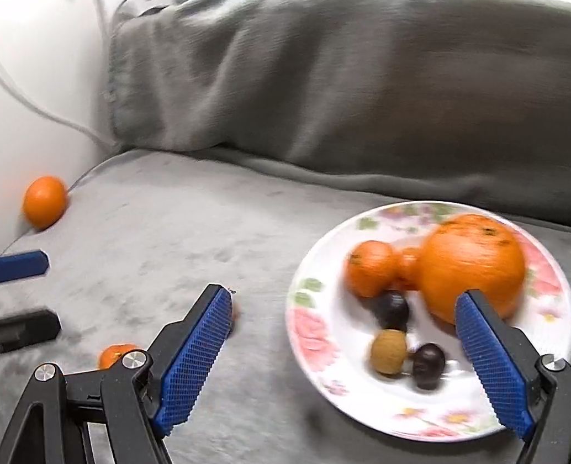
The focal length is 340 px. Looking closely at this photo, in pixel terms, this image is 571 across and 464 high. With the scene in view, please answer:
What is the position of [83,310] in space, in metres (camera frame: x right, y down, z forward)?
(-0.189, 0.075, 0.269)

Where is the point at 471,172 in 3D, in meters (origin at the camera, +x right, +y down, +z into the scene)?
(0.164, -0.052, 0.265)

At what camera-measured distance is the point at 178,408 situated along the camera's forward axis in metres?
0.075

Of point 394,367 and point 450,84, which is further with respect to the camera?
point 450,84

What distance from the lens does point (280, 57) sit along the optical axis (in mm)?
283

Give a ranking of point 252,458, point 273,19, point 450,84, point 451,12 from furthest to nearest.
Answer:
point 273,19
point 450,84
point 451,12
point 252,458

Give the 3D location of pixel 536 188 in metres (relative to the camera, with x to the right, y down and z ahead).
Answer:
(0.214, -0.034, 0.232)

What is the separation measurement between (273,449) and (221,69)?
0.331 metres

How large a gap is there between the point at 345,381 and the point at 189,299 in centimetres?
14.6

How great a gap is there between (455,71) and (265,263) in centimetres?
21.3

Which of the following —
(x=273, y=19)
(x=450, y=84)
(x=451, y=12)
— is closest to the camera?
(x=451, y=12)

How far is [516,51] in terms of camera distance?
0.573 feet

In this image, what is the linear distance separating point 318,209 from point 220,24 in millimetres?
208

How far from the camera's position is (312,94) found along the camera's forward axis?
0.991ft

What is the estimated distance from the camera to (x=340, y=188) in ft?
1.119

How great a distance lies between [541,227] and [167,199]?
38.7 cm

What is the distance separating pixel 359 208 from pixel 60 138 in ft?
1.489

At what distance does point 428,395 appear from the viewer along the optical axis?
6.37 inches

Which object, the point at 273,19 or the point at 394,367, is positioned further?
the point at 273,19

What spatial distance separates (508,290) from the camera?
0.159 m

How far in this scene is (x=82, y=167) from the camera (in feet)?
1.560

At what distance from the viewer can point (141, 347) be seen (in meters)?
0.235

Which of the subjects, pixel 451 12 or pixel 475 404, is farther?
pixel 451 12
